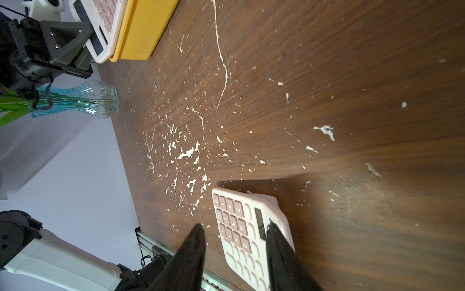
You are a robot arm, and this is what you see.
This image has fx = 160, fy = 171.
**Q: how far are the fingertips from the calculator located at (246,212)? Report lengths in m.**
0.098 m

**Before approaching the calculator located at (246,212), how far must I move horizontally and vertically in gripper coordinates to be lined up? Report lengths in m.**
right: 0.014 m and down: 0.064 m

